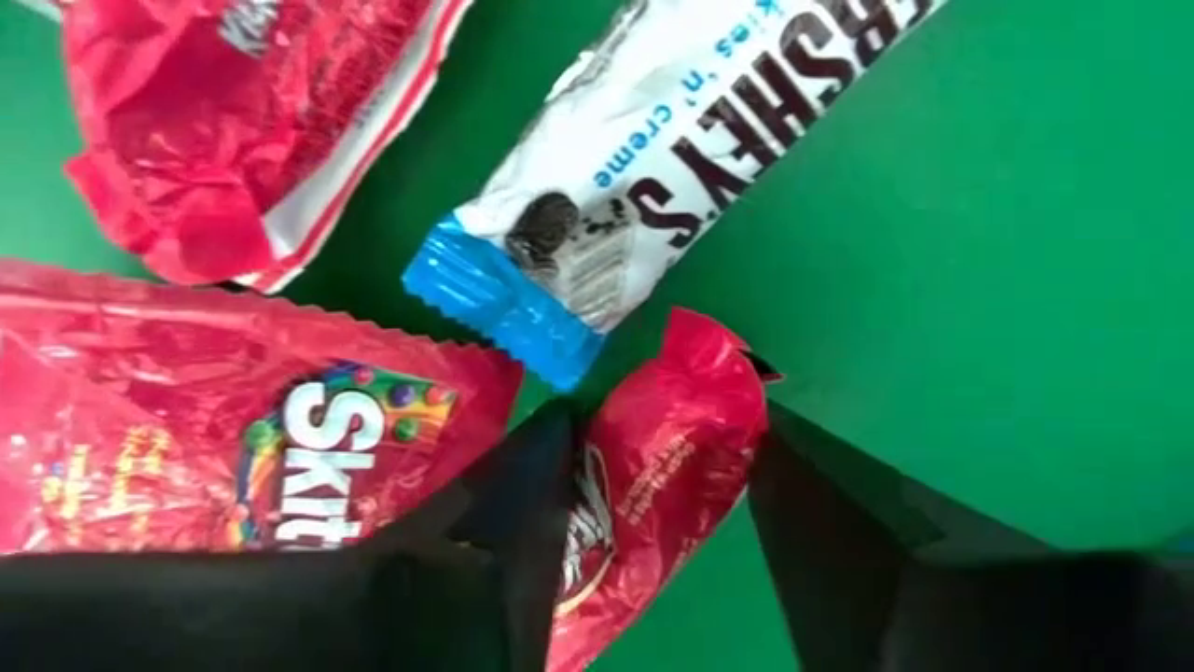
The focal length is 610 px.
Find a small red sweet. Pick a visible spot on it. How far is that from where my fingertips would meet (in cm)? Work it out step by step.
Where the fingertips would meet: at (652, 438), depth ≈ 10.9 cm
Small red sweet: at (644, 475), depth ≈ 8.8 cm
Ahead = object depth - fingertip depth = 8.8 - 10.9 = -2.1 cm
Right of the fingertips ≈ -0.3 cm
Down from the fingertips ≈ 0.2 cm
Straight-line distance = √(ahead² + right² + down²) = √((-2.1)² + (-0.3)² + 0.2²) = 2.1 cm
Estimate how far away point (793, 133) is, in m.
0.074
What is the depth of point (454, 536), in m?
0.062
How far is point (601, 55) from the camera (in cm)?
7.2
